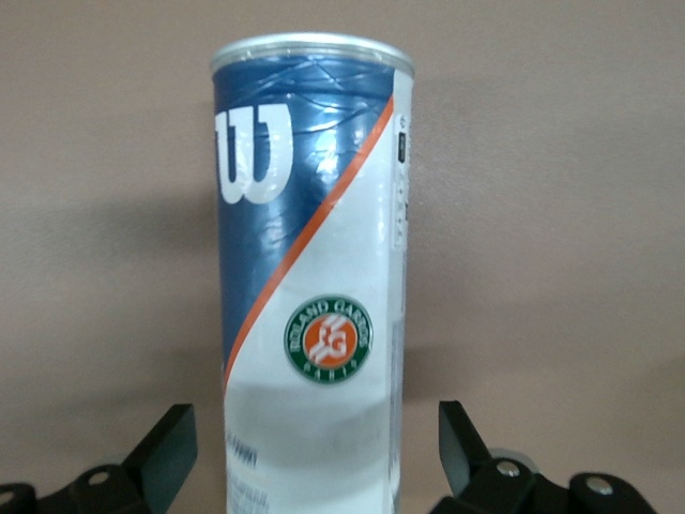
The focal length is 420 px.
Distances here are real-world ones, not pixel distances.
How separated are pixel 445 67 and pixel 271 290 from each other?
0.137 meters

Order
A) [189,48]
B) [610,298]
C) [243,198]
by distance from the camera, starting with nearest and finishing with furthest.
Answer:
[243,198] → [189,48] → [610,298]

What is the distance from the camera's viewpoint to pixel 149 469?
114 mm

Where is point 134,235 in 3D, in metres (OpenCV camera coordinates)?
(-0.102, -0.011, 0.199)

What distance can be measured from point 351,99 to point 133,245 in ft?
0.452

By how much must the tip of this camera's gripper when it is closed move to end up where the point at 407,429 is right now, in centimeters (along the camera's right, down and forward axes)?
(4.4, 3.1, 5.5)

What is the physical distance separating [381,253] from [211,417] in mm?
143

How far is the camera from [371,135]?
124 millimetres

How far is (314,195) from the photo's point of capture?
0.123 m

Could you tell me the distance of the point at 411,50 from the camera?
0.190 m

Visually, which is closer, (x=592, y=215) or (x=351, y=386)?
(x=351, y=386)

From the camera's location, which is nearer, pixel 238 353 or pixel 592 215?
pixel 238 353

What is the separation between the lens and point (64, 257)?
0.200 m

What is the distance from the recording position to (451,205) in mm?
202

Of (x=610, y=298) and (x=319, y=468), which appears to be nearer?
(x=319, y=468)

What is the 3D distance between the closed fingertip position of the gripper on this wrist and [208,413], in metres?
0.081

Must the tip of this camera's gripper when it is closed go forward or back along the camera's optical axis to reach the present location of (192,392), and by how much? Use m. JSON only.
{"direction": "forward", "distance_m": 0.048}

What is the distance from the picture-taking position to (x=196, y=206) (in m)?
0.198

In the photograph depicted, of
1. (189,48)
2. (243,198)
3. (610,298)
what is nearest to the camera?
(243,198)

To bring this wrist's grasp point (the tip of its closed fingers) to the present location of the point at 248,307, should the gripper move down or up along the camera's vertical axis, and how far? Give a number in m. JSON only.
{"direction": "up", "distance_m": 0.044}

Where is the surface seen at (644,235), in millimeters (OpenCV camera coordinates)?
(151, -12, 207)

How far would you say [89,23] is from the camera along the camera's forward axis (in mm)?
185

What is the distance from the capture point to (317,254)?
125 millimetres

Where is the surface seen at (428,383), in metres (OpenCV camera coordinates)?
(0.044, 0.065, 0.215)

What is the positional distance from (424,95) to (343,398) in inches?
5.55

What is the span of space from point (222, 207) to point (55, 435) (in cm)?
17.4

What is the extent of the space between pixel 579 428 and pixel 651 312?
0.238ft
